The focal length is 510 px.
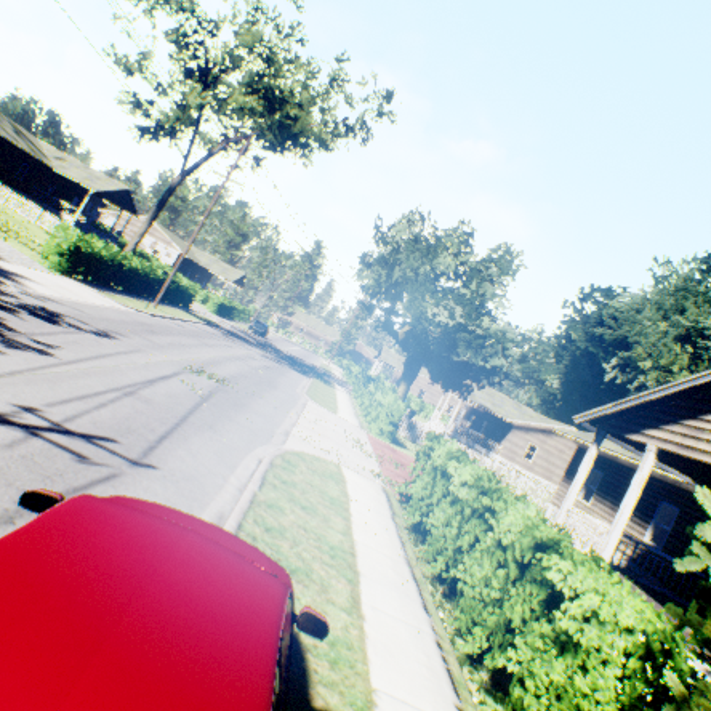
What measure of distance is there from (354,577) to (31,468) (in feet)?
14.8

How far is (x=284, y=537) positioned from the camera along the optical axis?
312 inches

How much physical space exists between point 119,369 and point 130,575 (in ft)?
38.7

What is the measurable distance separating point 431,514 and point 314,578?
4.53 metres

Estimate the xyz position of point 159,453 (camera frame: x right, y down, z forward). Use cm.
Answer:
(-328, 164, 903)

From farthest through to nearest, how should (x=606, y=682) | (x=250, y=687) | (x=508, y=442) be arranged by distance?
(x=508, y=442) > (x=606, y=682) > (x=250, y=687)

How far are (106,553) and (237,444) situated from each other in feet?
31.7

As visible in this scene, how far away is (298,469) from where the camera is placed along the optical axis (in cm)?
1200

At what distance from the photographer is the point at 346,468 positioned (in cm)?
1470

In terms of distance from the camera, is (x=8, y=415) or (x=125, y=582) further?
(x=8, y=415)

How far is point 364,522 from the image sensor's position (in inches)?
418

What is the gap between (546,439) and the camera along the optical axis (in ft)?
158

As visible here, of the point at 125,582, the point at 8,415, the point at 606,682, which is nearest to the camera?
the point at 125,582

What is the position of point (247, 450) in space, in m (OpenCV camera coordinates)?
(-2.40, 2.12, 11.90)

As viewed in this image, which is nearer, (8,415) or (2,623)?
(2,623)

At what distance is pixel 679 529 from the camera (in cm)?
1697

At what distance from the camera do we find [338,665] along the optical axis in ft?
17.9

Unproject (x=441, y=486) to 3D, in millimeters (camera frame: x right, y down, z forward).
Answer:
(1915, 2847, 11337)

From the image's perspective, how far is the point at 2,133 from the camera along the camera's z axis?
141 feet

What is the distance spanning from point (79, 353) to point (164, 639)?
39.9 feet

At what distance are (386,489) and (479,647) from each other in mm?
7621

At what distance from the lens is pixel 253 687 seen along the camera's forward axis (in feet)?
7.10

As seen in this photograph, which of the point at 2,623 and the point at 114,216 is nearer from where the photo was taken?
the point at 2,623
